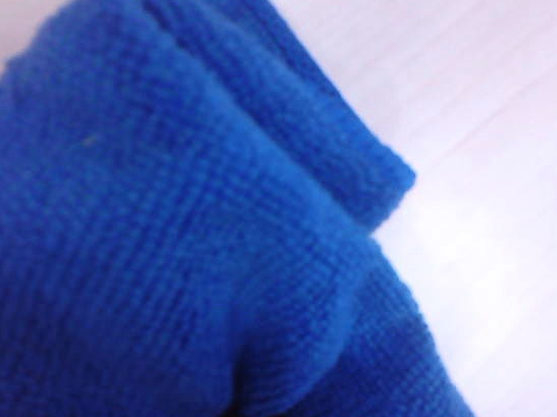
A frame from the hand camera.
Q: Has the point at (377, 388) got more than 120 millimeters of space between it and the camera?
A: no
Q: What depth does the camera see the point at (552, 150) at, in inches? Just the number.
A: 4.7
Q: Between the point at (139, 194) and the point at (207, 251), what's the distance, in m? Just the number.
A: 0.015
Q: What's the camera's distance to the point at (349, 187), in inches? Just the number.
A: 3.9
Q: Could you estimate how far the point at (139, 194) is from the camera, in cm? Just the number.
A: 7.6
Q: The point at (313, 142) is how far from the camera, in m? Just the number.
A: 0.094
